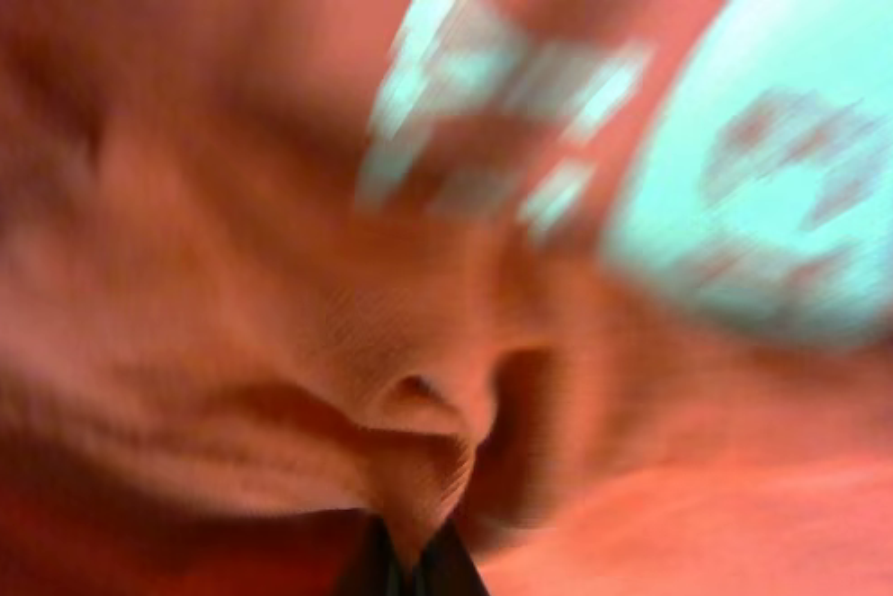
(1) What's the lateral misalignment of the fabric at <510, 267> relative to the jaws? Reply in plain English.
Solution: The lateral move that lines the hand up with the fabric at <510, 267> is 2 centimetres right.
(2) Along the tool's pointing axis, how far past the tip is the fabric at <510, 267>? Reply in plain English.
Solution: The approach-axis offset between the TCP and the fabric at <510, 267> is 3 centimetres.
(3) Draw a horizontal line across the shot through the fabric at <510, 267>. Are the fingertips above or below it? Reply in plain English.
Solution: In the shot, the fingertips are below the fabric at <510, 267>.
